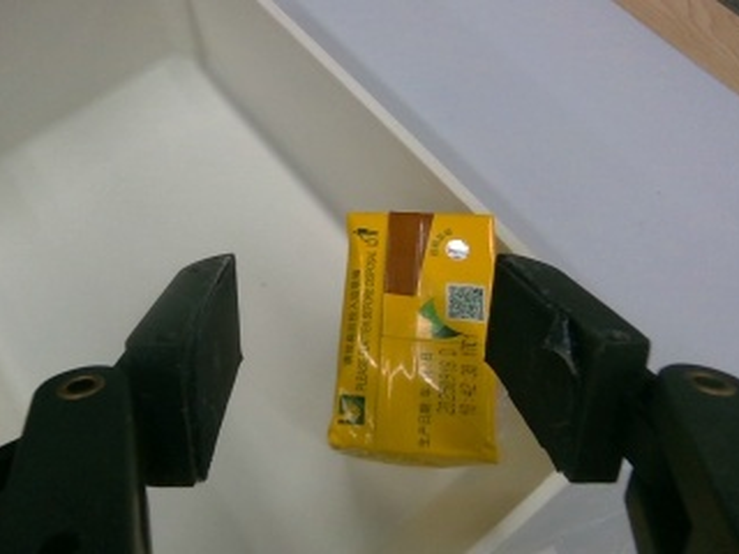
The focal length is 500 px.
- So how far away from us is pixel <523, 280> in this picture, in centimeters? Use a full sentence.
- Along the camera's viewing axis, pixel <523, 280> is 9.2 cm out.
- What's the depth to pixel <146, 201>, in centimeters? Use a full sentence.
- From the viewpoint of this photo, pixel <146, 201> is 25.6 cm away.
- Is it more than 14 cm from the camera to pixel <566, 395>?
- No
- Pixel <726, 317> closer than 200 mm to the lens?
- No
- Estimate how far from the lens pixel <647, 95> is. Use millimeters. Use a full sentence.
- The estimated depth of pixel <647, 95> from the camera is 283 mm.
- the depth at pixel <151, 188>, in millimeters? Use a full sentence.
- Measured from the camera, pixel <151, 188> is 259 mm away.
